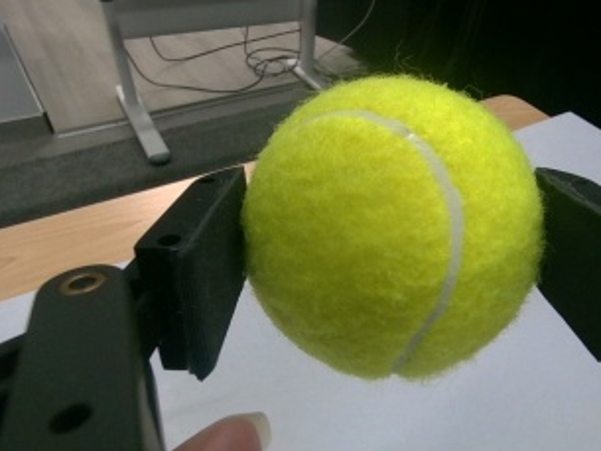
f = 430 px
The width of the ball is 0.068 m.
